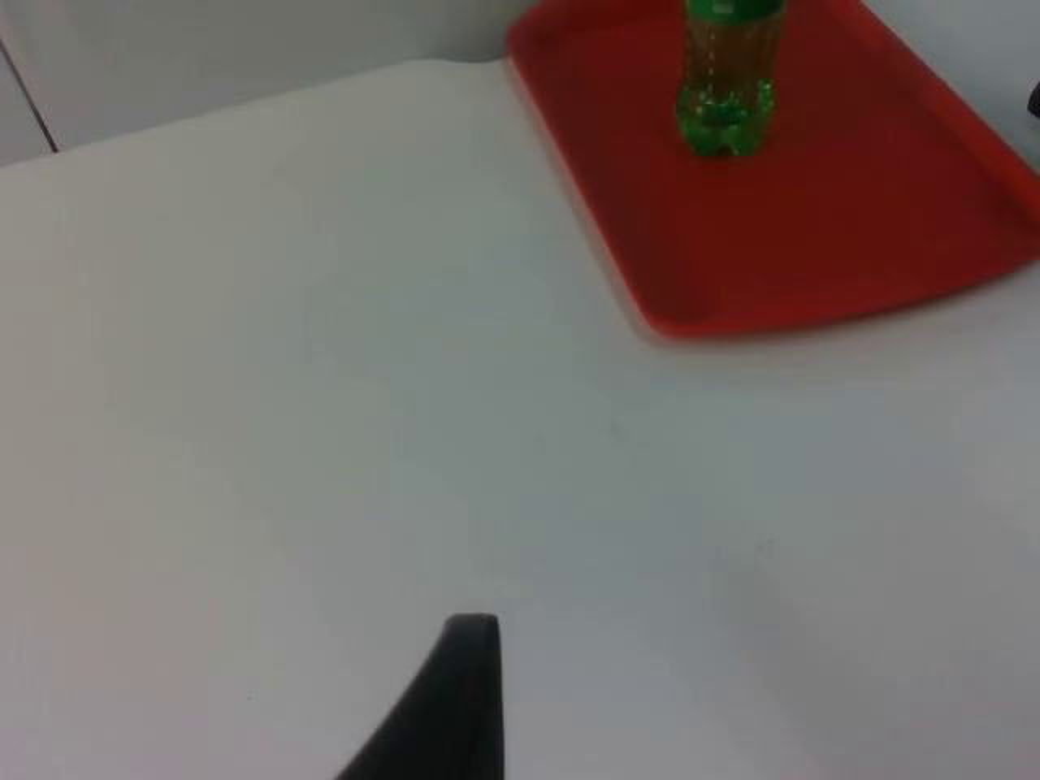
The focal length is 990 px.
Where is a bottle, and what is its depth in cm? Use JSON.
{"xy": [727, 101], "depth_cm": 61.3}
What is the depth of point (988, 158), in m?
0.621
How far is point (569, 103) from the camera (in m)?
0.696
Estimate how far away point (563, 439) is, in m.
0.507
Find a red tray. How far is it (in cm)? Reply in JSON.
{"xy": [879, 202], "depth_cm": 60.6}
